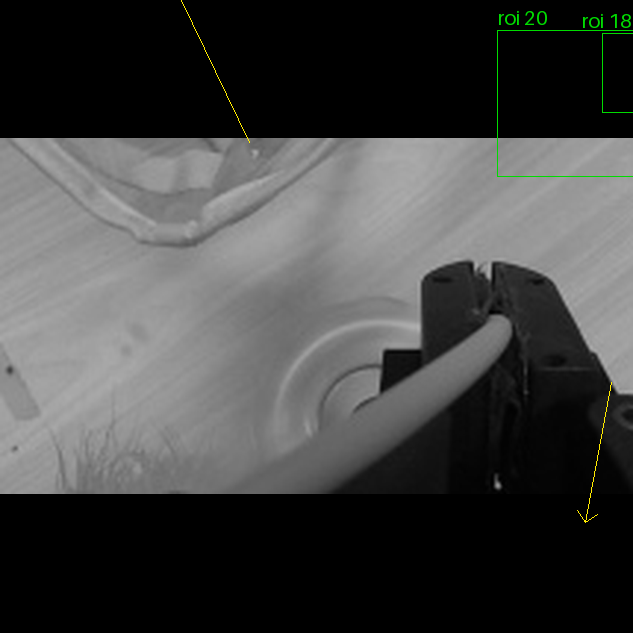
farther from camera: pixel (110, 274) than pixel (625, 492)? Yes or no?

yes

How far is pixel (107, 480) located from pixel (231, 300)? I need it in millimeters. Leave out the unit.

86

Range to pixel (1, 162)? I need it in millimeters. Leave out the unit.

314

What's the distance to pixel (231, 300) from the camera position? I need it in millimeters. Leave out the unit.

288

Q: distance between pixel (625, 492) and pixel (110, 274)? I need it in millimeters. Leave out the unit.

266

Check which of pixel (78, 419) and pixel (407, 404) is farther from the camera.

pixel (78, 419)

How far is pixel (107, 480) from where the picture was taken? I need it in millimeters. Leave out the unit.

273

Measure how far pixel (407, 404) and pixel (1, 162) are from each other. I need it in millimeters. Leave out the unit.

297

